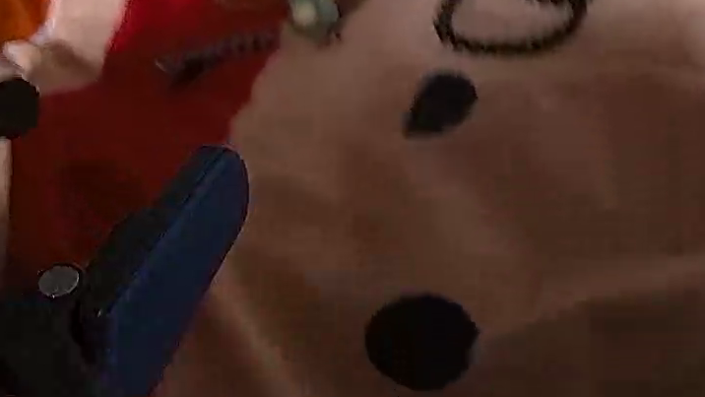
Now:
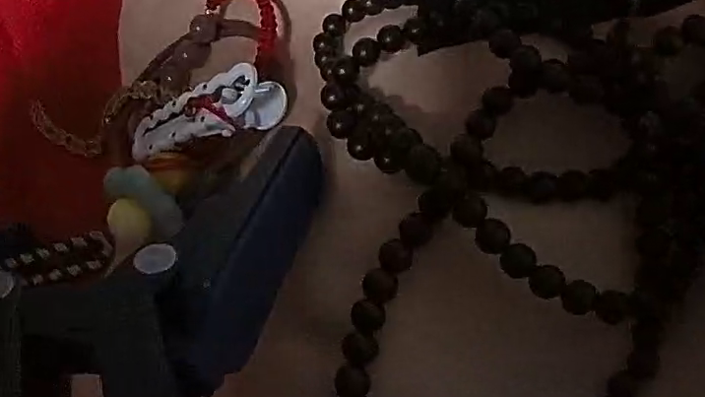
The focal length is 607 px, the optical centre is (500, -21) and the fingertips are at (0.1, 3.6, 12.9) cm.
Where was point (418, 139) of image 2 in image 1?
out of view
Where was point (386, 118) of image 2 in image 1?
out of view
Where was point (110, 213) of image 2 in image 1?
[294, 14]
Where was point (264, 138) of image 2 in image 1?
out of view
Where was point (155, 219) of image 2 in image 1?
[320, 16]
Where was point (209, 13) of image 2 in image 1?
out of view
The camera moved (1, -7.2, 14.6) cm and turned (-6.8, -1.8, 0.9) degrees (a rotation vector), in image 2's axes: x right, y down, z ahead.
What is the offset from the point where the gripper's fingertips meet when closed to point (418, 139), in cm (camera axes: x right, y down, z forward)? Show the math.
Same point in image 1: out of view, so can't triangulate
Depth ≈ 10.6 cm
Right of the camera = (x − centre x) × depth / focal length = (418 − 500) × 10.6 / 607 = -1.4 cm
Down from the camera = (y − centre y) × depth / focal length = (139 − (-21)) × 10.6 / 607 = 2.8 cm
Offset = (right, down, depth) − fingertips = (-1.4, 2.8, 10.6) − (0.1, 3.6, 12.9) = (-1.5, -0.8, -2.3) cm
Between the fingers? maybe
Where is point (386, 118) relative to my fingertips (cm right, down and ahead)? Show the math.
Same point in image 1: out of view, so can't triangulate
Depth ≈ 11.0 cm
Right of the camera = (x − centre x) × depth / focal length = (386 − 500) × 11.0 / 607 = -2.1 cm
Down from the camera = (y − centre y) × depth / focal length = (118 − (-21)) × 11.0 / 607 = 2.5 cm
Offset = (right, down, depth) − fingertips = (-2.1, 2.5, 11.0) − (0.1, 3.6, 12.9) = (-2.2, -1.1, -1.9) cm
Between the fingers? maybe
